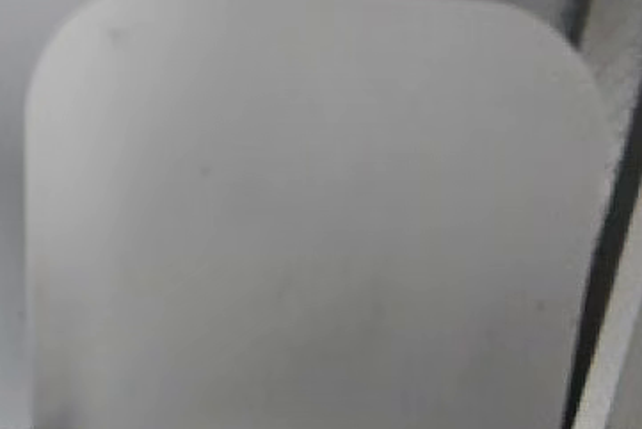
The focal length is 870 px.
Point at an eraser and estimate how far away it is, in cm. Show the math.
Position in the image: (304, 376)
Opposite edges: (29, 339), (575, 339)
Size in pixels = 575 - 29 = 546 px
Physical size ≈ 6.0 cm
Distance = focal length · physical size / size in pixels = 870 · 6.0 / 546 = 9.6 cm
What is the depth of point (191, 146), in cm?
8.9
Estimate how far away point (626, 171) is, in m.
0.122
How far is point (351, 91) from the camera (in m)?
0.088
